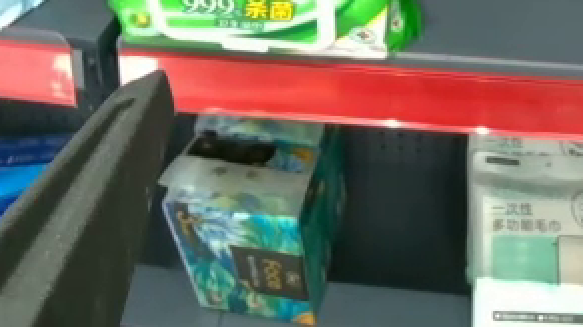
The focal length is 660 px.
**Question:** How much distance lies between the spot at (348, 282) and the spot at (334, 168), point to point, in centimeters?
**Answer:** 13 centimetres

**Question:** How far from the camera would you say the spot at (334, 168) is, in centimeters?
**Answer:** 71 centimetres

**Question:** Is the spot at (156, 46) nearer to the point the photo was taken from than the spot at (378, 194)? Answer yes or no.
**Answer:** yes

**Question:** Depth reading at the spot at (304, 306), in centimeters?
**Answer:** 68 centimetres

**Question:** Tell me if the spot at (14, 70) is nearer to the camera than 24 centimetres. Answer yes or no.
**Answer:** no

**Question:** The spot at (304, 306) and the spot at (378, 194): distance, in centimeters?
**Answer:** 20 centimetres

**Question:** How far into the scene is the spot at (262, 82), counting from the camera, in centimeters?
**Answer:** 42 centimetres

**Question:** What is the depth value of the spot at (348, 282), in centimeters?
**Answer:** 75 centimetres

